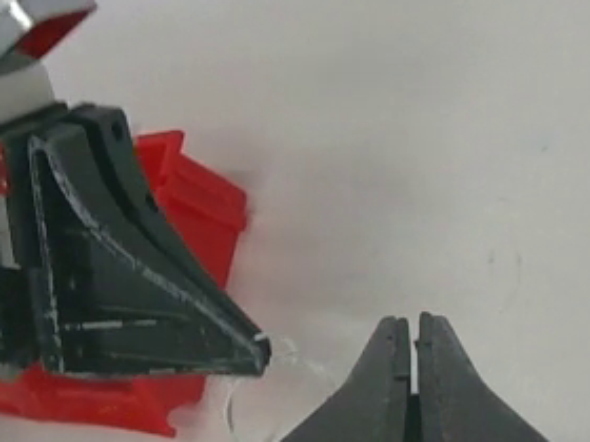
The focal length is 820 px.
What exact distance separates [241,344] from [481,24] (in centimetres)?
27.9

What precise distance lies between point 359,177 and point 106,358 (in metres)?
0.23

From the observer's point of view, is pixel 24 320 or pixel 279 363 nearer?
pixel 24 320

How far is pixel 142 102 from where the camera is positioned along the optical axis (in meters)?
0.69

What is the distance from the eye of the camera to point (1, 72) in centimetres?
31.1

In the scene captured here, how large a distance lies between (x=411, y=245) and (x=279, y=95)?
177mm

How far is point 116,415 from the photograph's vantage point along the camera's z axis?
51.5cm

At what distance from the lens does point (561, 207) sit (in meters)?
0.42

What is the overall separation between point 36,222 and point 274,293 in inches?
9.03

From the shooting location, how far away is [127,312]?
33.3 cm

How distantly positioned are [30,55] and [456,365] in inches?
9.81

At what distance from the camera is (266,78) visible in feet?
2.00

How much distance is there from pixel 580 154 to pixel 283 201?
0.20m

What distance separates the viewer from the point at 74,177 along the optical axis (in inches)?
12.38

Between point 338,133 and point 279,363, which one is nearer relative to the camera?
point 279,363

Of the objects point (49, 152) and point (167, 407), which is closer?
point (49, 152)

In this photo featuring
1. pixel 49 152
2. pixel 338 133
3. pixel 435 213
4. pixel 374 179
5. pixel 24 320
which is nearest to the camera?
pixel 49 152

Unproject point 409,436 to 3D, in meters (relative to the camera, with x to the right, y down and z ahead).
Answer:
(0.013, 0.025, 0.092)

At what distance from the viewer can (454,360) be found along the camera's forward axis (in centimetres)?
11.6

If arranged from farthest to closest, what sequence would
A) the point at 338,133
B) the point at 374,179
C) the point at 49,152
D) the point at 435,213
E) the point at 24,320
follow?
the point at 338,133
the point at 374,179
the point at 435,213
the point at 24,320
the point at 49,152

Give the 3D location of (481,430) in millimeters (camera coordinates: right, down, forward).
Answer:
(21, 23, 89)

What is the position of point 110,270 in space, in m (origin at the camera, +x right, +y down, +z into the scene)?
(-0.069, 0.019, 0.326)

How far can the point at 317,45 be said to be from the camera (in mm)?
591
